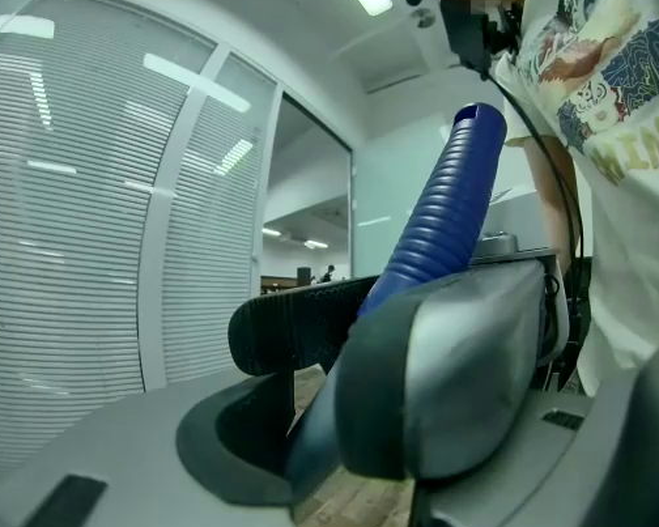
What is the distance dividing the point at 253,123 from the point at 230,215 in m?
0.586

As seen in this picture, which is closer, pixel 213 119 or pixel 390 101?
pixel 213 119

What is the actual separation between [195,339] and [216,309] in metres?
0.159

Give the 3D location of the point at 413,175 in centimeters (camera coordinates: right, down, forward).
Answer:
(66.1, -68.9, 140.9)

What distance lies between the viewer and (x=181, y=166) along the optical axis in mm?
691

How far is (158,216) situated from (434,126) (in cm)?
188.7

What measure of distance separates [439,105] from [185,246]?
2.561m

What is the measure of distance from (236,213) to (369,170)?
1.279 meters

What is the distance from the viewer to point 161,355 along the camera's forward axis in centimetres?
60.1

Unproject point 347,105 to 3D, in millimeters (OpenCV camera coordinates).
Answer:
(187, -1689, 1772)

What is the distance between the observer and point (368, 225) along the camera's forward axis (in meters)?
1.655

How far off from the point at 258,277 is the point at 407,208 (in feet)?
3.887

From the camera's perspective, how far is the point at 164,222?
0.650 meters

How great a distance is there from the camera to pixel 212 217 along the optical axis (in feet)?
2.668

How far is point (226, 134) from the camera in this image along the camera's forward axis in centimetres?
84.9

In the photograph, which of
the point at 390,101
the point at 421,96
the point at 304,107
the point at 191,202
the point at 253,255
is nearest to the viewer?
the point at 191,202

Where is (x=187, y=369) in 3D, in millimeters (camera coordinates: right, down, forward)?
(-597, 448, 671)

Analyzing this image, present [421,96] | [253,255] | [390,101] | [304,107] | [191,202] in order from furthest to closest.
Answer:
[390,101]
[421,96]
[304,107]
[253,255]
[191,202]

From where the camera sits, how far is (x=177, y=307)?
26.67 inches

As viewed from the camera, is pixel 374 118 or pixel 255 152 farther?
pixel 374 118

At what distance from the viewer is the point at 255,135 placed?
3.214ft

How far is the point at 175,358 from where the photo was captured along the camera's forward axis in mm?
643
